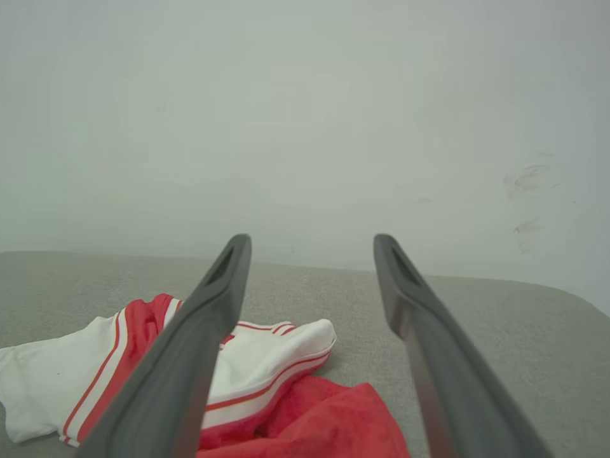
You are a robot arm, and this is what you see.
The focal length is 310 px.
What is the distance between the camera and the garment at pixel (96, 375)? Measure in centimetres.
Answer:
Roughly 27.3 cm
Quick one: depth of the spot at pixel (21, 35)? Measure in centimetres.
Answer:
Roughly 63.5 cm
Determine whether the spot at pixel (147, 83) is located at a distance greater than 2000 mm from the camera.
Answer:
No
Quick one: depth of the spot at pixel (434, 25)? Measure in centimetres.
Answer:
Roughly 52.0 cm
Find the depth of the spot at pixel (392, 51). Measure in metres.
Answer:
Roughly 0.544 m
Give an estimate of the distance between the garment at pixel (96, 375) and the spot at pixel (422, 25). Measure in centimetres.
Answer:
Roughly 67.1 cm
